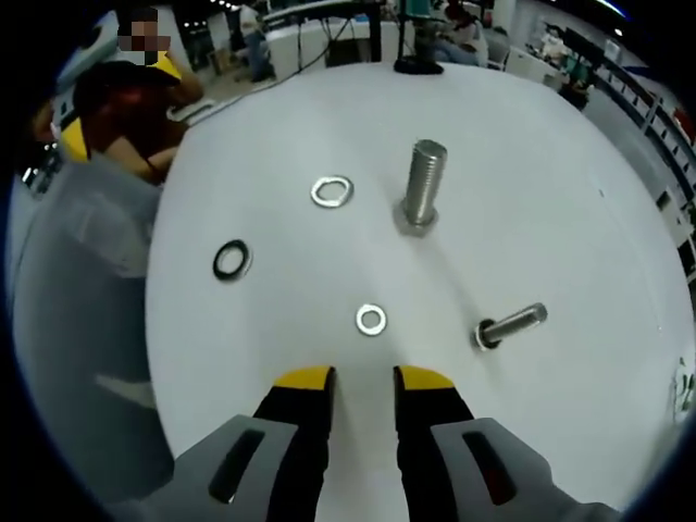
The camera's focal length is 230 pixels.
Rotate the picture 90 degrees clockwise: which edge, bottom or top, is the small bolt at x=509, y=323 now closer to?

bottom

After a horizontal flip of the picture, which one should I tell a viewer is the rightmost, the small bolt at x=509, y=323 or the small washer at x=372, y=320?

the small washer

